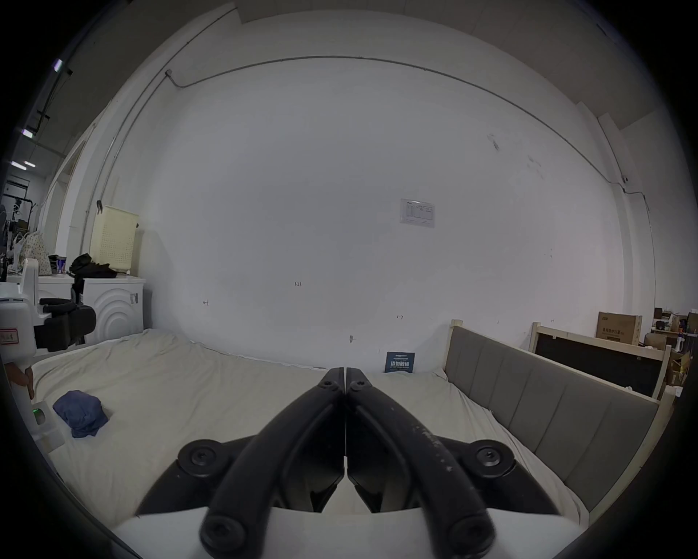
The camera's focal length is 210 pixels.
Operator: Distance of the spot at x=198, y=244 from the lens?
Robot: Its depth is about 116.7 centimeters.
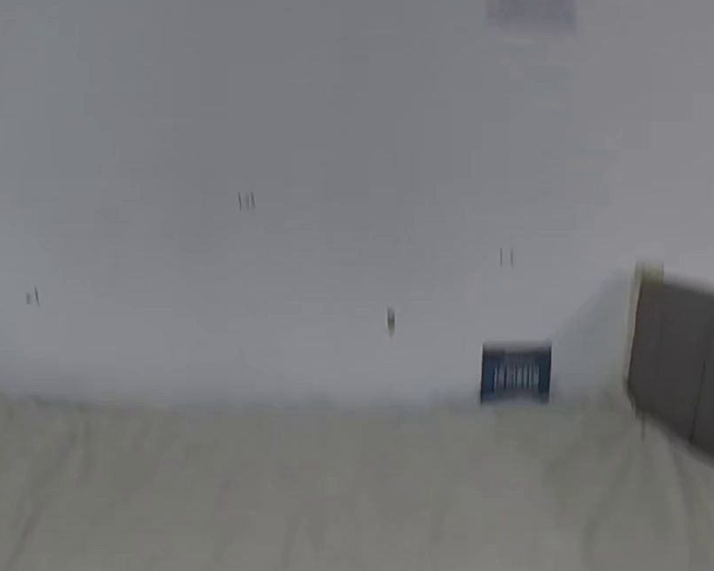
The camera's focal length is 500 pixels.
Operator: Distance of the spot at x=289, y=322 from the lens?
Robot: Its depth is about 119.2 centimeters.
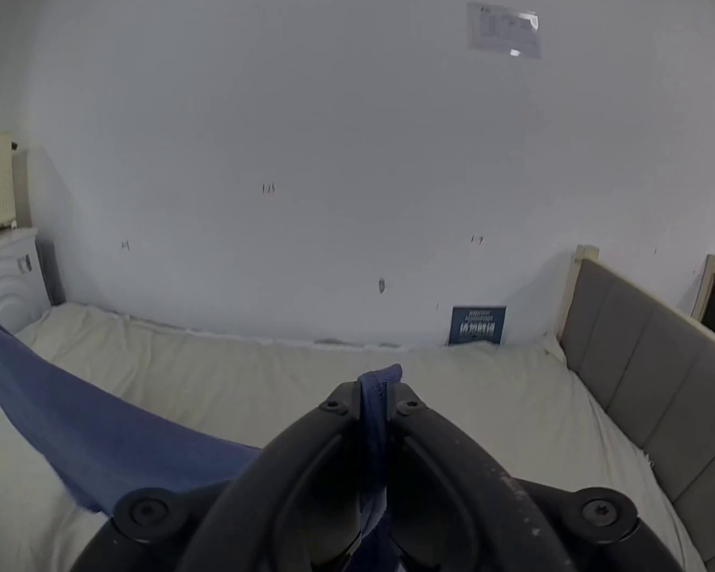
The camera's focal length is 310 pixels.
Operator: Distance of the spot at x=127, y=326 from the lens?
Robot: Its depth is about 91.8 centimeters.
